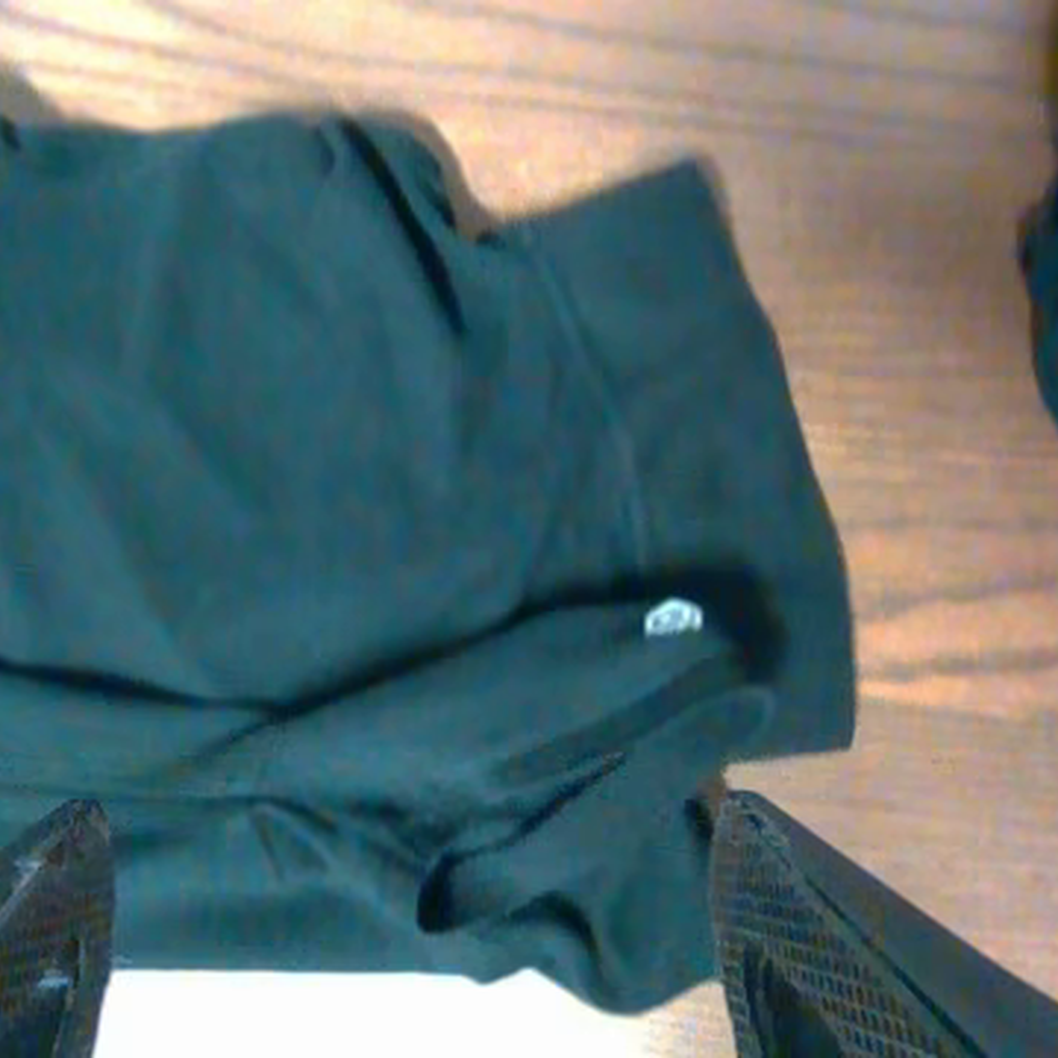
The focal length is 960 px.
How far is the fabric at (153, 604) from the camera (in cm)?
36.1
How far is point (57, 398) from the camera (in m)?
0.364
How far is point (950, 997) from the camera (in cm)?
6.1
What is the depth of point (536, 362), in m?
0.341
